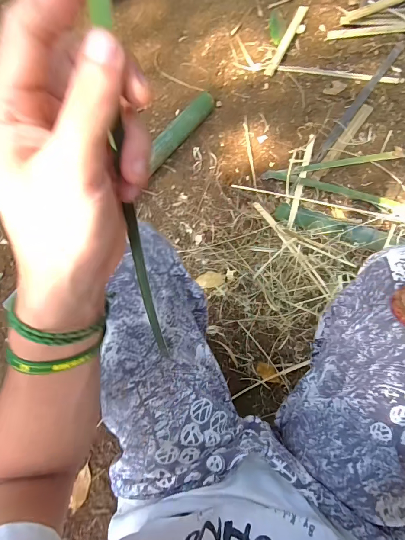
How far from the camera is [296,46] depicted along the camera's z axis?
933 mm

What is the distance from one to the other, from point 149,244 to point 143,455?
259 mm

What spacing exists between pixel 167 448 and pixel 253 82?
0.94 m

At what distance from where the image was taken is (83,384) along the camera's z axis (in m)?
0.24

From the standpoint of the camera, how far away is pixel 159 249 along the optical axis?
0.36 meters

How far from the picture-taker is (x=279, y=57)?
907 mm

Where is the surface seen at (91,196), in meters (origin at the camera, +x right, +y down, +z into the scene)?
(-0.049, -0.032, 0.142)

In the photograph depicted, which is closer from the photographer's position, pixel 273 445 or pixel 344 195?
pixel 273 445

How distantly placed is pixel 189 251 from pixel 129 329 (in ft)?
1.59

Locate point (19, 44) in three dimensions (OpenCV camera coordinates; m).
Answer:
(-0.075, -0.093, 0.133)

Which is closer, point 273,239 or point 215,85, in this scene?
point 273,239

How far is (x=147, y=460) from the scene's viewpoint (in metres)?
0.40

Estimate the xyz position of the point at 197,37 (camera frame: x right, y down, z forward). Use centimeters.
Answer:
(-1.7, -72.9, 99.1)

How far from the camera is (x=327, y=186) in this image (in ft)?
2.63

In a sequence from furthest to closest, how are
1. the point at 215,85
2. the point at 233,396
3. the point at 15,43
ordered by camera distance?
the point at 215,85, the point at 233,396, the point at 15,43

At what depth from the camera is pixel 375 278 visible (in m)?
0.35

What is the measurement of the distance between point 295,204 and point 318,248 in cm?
14.4

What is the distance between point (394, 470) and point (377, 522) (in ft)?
0.24

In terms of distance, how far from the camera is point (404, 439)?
34.1 cm

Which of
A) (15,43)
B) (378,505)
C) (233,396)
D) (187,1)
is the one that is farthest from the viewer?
(187,1)

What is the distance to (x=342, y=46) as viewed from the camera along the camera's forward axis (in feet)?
2.92

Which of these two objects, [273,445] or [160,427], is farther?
[273,445]

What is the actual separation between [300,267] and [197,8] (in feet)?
3.06
